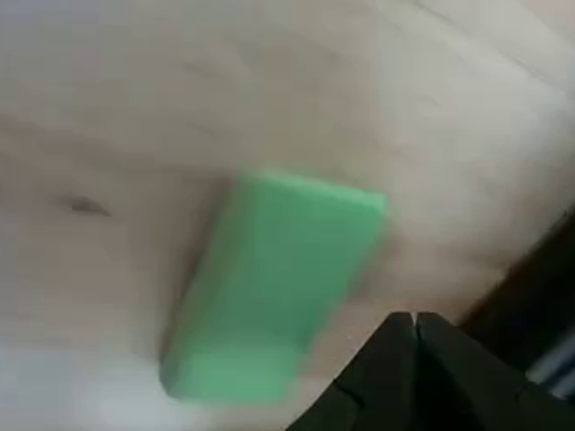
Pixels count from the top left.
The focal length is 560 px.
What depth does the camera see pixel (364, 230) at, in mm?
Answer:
97 millimetres.
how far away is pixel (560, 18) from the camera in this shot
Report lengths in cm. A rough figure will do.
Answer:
8 centimetres.
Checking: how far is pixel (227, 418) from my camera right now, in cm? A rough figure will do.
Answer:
13 centimetres.
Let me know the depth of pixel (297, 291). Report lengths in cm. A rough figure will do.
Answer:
10 centimetres.
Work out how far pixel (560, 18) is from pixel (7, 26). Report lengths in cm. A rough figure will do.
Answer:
7 centimetres.
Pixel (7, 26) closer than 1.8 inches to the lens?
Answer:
No.
